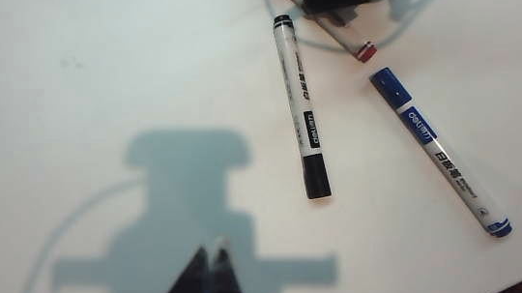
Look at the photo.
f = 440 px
Suppose the image is mirrored top-to-bottom; is the red marker at (362, 49) then positioned higher in it than the black-ended marker at (315, 175)?
no

Which of the gripper's sides, left or right, faces away from the black-ended marker at (315, 175) from the wrist camera's view?
left

If you numbered the red marker at (362, 49) and the blue marker at (474, 195) from left to right, which would get number 1: the blue marker at (474, 195) or the red marker at (362, 49)?
the red marker

Which way should the camera pan to push the red marker at (362, 49) further from the centre of the view, left or right?
left

Would at least one of these be false in the camera view: 'the black-ended marker at (315, 175) is right of the gripper', 'the gripper is left of the black-ended marker at (315, 175)'?
no

Would rotating the camera to the right push the blue marker at (474, 195) further from the centre of view?
no

